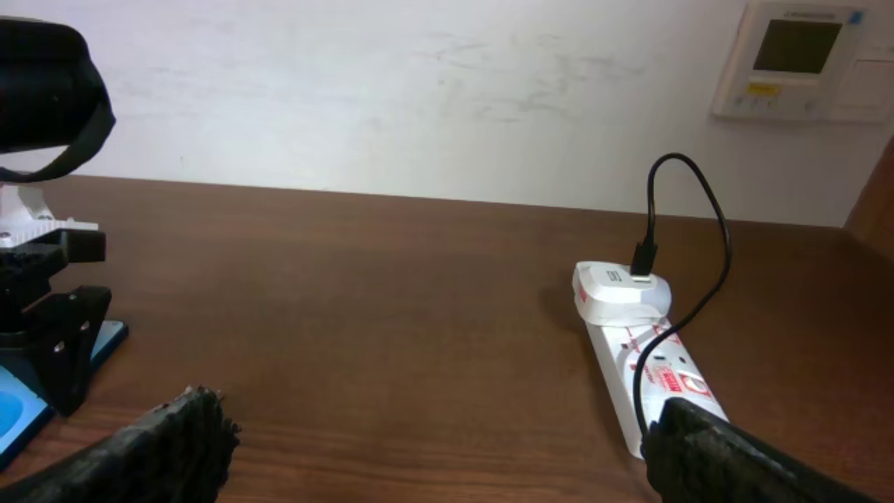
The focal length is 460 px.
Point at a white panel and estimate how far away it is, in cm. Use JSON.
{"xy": [796, 56], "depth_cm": 51.9}
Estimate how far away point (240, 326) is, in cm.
36.9
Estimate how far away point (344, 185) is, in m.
0.622
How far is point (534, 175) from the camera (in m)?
0.608
